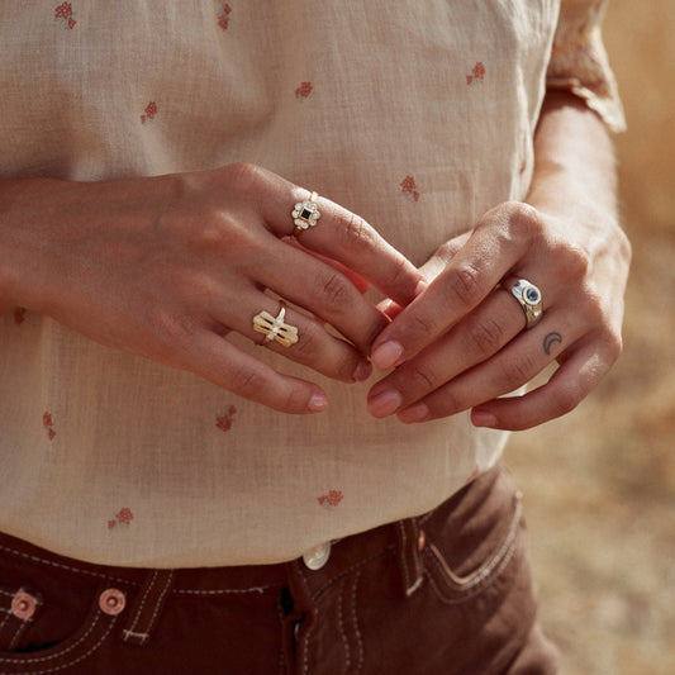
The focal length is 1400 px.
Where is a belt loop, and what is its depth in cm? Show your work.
Pixel: (409, 555)
Edges: (407, 518), (412, 594)
Apparent size = √((412 - 407)² + (594 - 518)²) = 76 px
Actual size ≈ 3.8 cm
Depth = focal length × actual size / apparent size = 1400 × 3.8 / 76 = 70.0 cm
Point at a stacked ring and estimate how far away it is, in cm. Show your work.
Pixel: (526, 299)
Edges: (514, 279), (538, 322)
Apparent size = √((538 - 514)² + (322 - 279)²) = 49 px
Actual size ≈ 2.2 cm
Depth = focal length × actual size / apparent size = 1400 × 2.2 / 49 = 62.9 cm
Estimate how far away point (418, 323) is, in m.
0.604
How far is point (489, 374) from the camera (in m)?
0.628
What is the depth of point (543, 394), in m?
0.639
